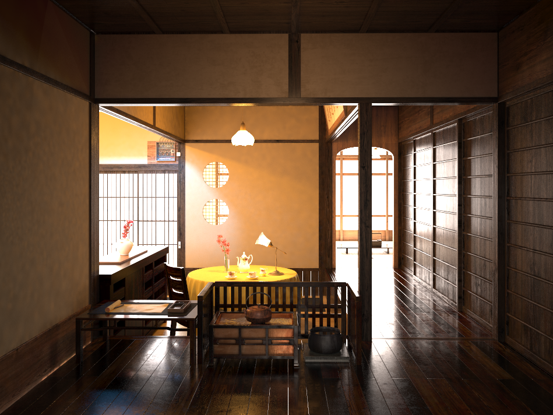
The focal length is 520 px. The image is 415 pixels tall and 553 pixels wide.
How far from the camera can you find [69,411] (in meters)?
3.03

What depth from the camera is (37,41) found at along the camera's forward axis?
3384mm

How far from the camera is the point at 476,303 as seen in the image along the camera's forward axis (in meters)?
5.04

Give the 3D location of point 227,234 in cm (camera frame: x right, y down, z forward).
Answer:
(-78, 42, 830)

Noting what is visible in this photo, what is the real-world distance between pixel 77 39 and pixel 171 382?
268 centimetres

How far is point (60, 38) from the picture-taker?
146 inches

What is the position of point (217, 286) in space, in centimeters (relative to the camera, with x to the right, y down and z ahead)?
(-49, 66, 436)

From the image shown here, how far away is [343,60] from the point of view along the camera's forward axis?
4316mm

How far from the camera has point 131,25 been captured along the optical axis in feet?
13.6

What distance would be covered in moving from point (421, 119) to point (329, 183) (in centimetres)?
196

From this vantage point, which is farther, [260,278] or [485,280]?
[260,278]

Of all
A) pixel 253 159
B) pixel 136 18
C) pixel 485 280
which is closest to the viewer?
pixel 136 18

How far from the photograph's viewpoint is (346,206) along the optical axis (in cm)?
1665

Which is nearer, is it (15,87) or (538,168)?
(15,87)

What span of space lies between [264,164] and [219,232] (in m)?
1.32

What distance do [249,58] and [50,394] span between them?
114 inches

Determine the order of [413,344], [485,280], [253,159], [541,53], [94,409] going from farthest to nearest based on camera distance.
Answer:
[253,159] → [485,280] → [413,344] → [541,53] → [94,409]

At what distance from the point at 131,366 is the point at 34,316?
773 mm

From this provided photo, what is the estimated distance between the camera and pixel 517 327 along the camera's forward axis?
13.6ft

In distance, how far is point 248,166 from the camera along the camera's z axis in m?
8.25

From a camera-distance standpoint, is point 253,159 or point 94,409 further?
point 253,159

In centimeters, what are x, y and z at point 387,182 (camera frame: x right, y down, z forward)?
(266, -61, 1237)

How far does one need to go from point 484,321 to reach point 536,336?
96cm
